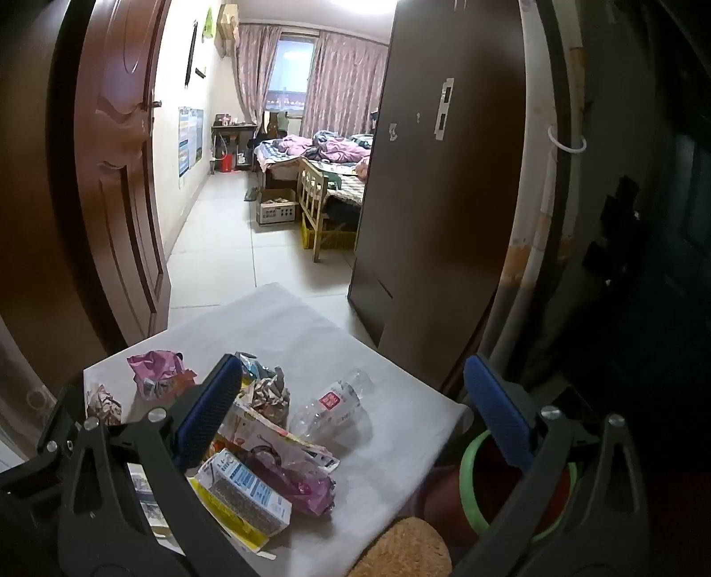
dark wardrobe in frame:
1.
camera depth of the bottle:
35.9 cm.
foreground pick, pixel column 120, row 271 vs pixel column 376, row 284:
Pixel column 120, row 271.
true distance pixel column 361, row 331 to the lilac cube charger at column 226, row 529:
Not in frame.
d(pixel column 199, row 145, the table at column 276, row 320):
274.3 cm.
